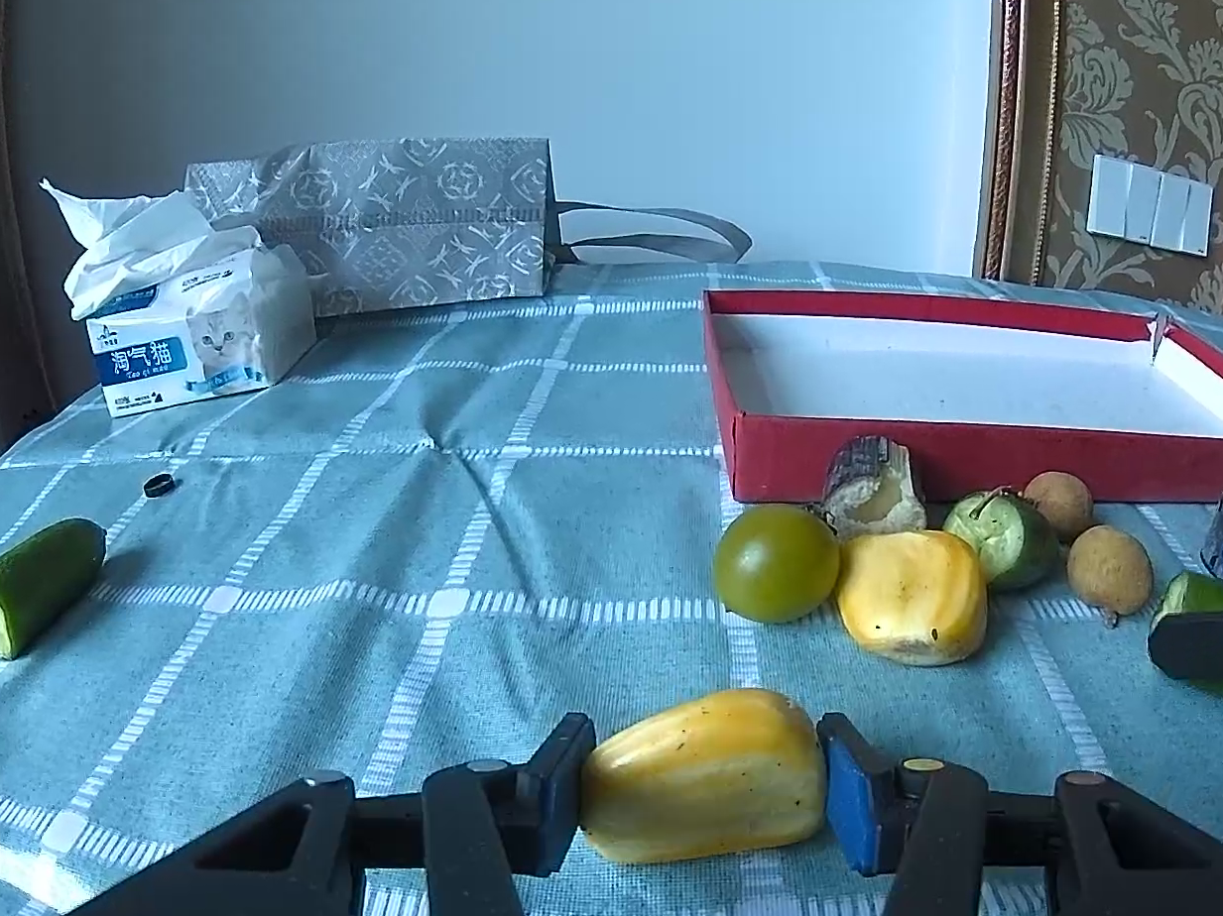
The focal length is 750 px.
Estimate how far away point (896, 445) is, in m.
0.246
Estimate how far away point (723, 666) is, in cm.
19.9
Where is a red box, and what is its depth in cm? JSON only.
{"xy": [997, 391], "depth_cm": 36.9}
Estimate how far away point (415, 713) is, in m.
0.180
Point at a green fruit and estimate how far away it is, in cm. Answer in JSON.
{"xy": [776, 560], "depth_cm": 20.1}
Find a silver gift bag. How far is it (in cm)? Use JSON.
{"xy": [402, 220], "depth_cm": 45.5}
